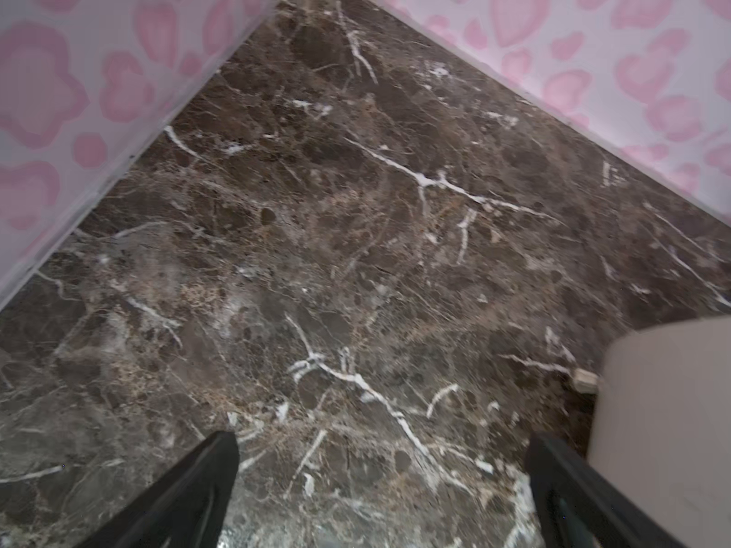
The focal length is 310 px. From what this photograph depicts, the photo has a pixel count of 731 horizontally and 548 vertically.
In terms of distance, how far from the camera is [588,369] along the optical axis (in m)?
0.324

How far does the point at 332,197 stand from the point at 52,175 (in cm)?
25.1

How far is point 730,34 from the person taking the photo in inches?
11.62

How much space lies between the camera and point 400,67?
0.395m

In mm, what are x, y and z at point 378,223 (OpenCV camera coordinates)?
(15, -51, 331)

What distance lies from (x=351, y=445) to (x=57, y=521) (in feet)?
0.691

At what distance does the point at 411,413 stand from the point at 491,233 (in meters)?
0.208

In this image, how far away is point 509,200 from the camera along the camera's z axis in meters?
0.368

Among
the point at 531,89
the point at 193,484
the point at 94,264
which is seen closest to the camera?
the point at 193,484

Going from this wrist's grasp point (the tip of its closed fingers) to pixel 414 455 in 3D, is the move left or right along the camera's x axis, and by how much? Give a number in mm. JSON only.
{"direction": "right", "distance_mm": 40}

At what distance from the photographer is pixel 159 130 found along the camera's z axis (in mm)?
322

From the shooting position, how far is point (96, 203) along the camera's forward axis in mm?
293

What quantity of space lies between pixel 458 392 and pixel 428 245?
0.473ft

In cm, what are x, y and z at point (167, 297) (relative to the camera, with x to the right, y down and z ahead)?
(-17.3, 1.9, 27.9)

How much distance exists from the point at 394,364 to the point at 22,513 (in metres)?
0.286

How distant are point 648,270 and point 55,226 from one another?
2.117 ft

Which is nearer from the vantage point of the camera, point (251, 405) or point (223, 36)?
point (251, 405)

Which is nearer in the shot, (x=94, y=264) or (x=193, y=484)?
(x=193, y=484)

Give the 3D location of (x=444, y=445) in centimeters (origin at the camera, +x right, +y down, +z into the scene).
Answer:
(7.4, 14.9, 28.1)

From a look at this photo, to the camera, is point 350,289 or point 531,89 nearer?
point 350,289

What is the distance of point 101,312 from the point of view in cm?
26.9

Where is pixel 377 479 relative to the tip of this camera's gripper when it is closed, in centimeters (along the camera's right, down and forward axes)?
(0.6, 11.6, 17.1)

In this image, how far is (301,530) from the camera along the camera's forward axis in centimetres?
24.8

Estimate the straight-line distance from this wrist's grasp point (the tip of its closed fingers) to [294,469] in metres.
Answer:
0.203

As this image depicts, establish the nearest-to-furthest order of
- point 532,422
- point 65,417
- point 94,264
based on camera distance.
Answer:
1. point 65,417
2. point 94,264
3. point 532,422

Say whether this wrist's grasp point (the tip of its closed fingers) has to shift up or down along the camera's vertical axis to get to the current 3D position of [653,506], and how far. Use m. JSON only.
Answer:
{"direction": "down", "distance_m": 0.081}

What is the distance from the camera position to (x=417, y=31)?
418mm
